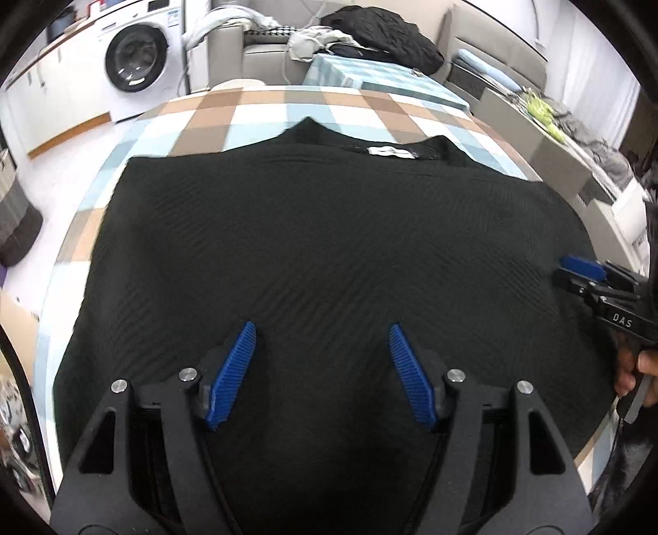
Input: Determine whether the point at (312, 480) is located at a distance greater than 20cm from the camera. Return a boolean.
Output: false
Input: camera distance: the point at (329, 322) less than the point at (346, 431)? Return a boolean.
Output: false
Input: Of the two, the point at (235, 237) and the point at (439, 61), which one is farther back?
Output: point at (439, 61)
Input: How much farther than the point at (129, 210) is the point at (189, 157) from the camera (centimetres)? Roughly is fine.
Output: 6
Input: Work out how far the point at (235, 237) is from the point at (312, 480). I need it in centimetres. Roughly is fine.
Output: 17
